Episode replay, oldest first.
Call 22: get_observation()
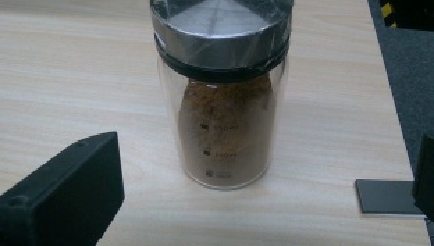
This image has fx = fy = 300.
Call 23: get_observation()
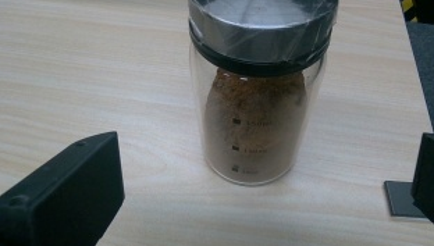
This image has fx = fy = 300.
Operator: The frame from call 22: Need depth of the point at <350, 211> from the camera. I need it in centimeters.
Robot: 14.8 cm
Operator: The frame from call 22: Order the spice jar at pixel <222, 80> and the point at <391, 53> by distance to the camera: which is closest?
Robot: the spice jar at pixel <222, 80>
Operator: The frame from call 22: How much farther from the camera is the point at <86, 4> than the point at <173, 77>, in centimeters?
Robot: 17.7 cm
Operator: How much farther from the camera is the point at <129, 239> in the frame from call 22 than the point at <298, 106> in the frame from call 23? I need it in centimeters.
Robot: 3.4 cm
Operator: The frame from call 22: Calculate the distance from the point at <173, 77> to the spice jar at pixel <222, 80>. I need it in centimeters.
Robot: 1.9 cm
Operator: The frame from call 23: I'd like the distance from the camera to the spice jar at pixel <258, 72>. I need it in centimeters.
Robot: 9.3 cm
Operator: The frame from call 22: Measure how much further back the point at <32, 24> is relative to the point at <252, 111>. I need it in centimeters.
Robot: 15.1 cm
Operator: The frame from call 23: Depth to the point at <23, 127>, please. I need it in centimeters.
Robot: 18.6 cm
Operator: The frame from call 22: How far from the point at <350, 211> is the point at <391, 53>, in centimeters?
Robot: 116.4 cm
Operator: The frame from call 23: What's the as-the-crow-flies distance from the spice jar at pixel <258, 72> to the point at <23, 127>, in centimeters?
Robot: 15.9 cm
